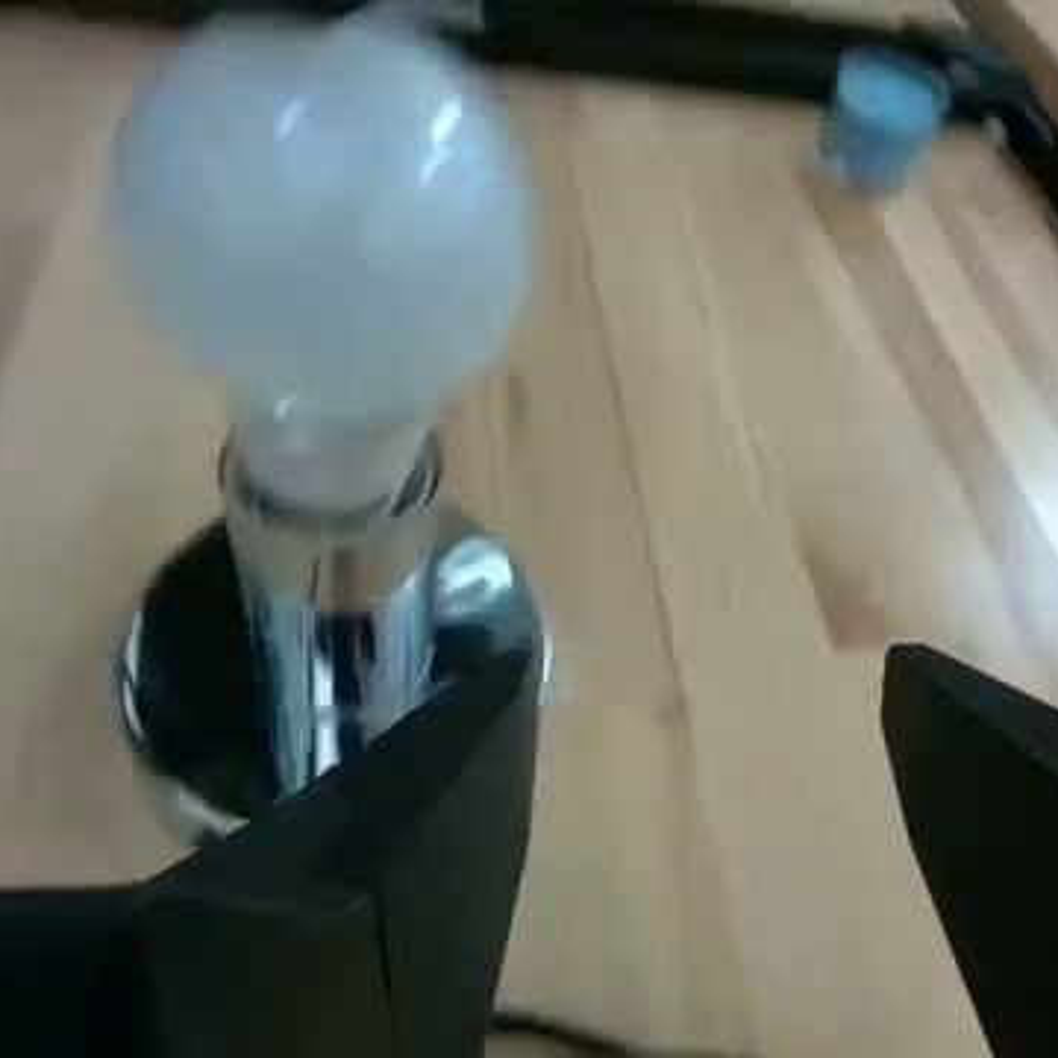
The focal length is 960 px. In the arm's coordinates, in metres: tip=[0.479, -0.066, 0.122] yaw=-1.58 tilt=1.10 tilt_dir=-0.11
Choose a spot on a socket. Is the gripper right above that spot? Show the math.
Socket: pixel (330, 630)
Where the gripper would land: (577, 999)
Error right in the picture ≈ -0.060 m
Error up in the picture ≈ 0.053 m
Picture right, in the arm's axes = (cos(yaw), sin(yaw)) = (cos(-1.58), sin(-1.58)) = (-0.009, -1.000)
Picture up, in the arm's axes = (-sin(yaw), cos(yaw)) = (1.000, -0.009)
Move = error right × picture right + error up × picture up = -0.060 × (-0.009, -1.000) + 0.053 × (1.000, -0.009) = (0.054, 0.060) m
New position = tip + move = (0.479, -0.066) + (0.054, 0.060) = (0.533, -0.006) m
Length of the move = √(0.054² + 0.060²) = 0.081 m
Lined up (within 0.02 m)? 0.081 ≥ 0.02, so no
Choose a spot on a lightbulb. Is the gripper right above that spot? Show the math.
Lightbulb: pixel (318, 218)
Where the gripper would land: (577, 999)
Error right in the picture ≈ -0.057 m
Error up in the picture ≈ 0.048 m
Picture right, in the arm's axes = (cos(yaw), sin(yaw)) = (cos(-1.58), sin(-1.58)) = (-0.009, -1.000)
Picture up, in the arm's axes = (-sin(yaw), cos(yaw)) = (1.000, -0.009)
Move = error right × picture right + error up × picture up = -0.057 × (-0.009, -1.000) + 0.048 × (1.000, -0.009) = (0.049, 0.057) m
New position = tip + move = (0.479, -0.066) + (0.049, 0.057) = (0.528, -0.009) m
Length of the move = √(0.049² + 0.057²) = 0.075 m
Lined up (within 0.02 m)? 0.075 ≥ 0.02, so no
